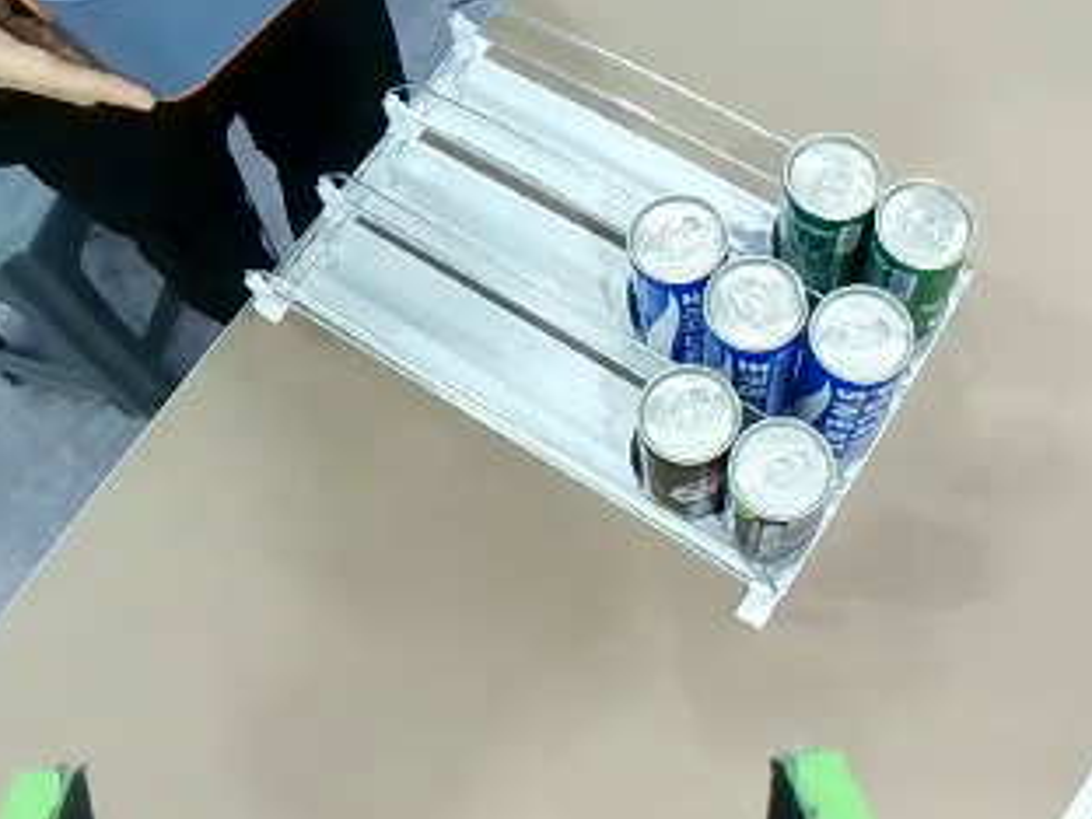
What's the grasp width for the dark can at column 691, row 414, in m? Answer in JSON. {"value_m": 0.045}
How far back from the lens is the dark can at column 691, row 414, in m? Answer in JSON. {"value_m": 0.612}
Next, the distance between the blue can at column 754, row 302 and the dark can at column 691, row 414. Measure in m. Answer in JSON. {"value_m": 0.064}
